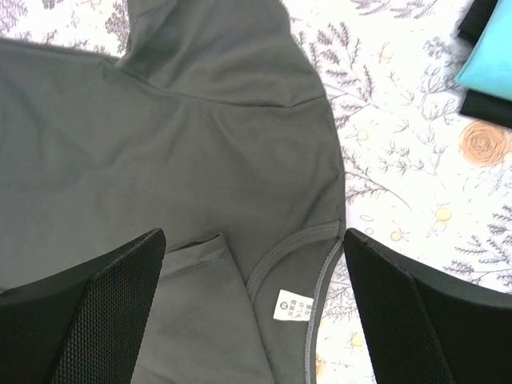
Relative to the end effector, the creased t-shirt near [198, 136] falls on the left.
